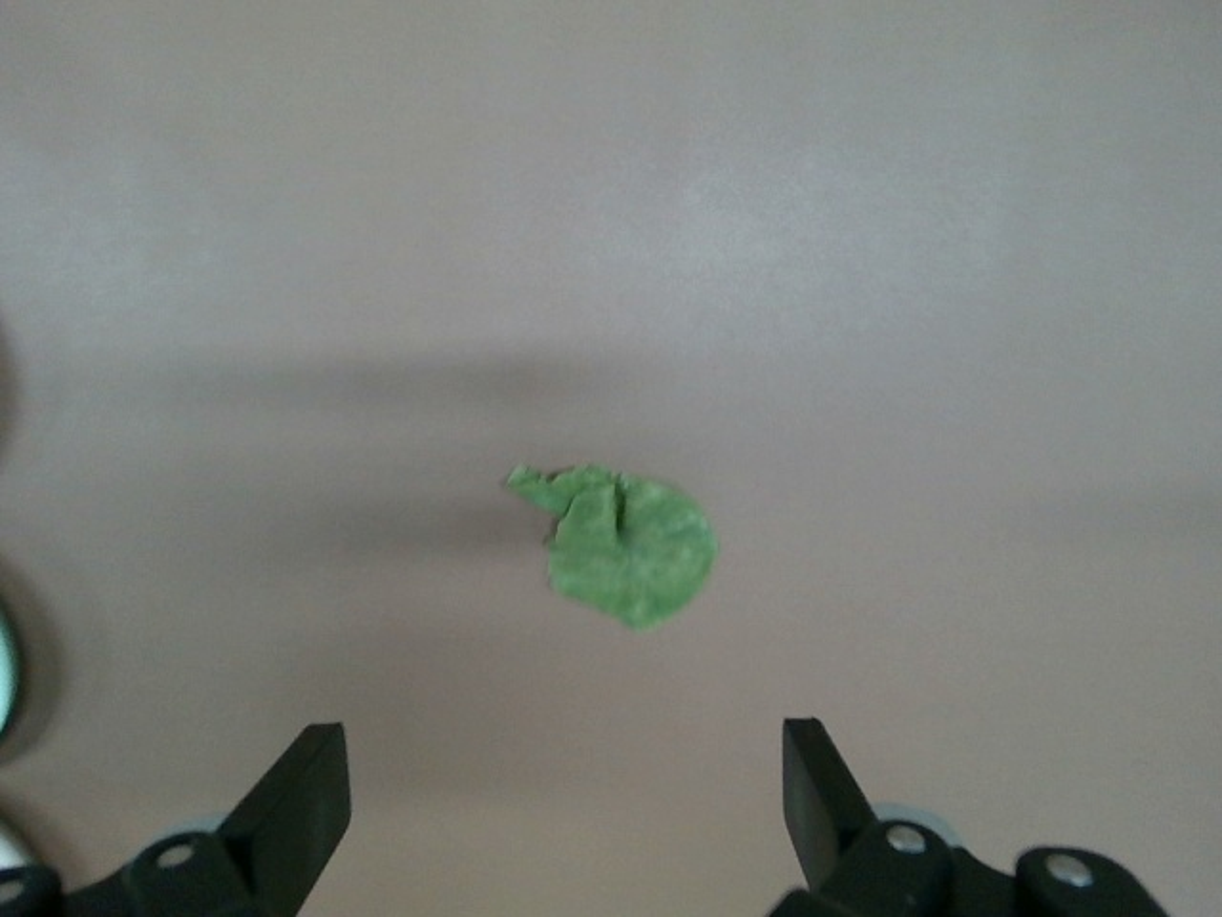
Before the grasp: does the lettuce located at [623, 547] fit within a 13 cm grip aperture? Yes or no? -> Yes
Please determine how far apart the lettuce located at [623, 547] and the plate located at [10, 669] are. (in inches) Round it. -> Approx. 17 in
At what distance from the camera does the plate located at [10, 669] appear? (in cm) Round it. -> Approx. 51 cm
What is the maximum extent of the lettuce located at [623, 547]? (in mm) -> Approx. 142 mm
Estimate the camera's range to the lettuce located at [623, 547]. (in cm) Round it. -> Approx. 49 cm
